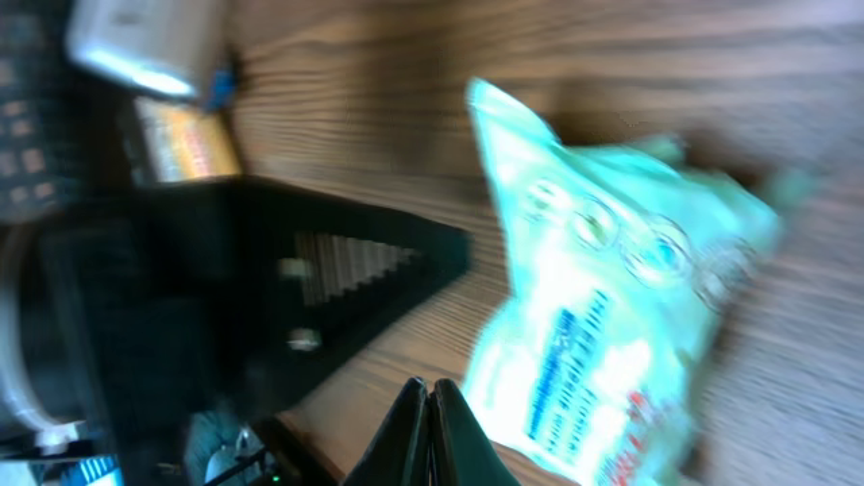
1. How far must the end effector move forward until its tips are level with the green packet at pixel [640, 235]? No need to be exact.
0.02 meters.
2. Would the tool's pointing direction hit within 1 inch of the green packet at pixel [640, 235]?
No.
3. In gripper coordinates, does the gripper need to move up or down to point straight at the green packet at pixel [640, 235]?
Up.
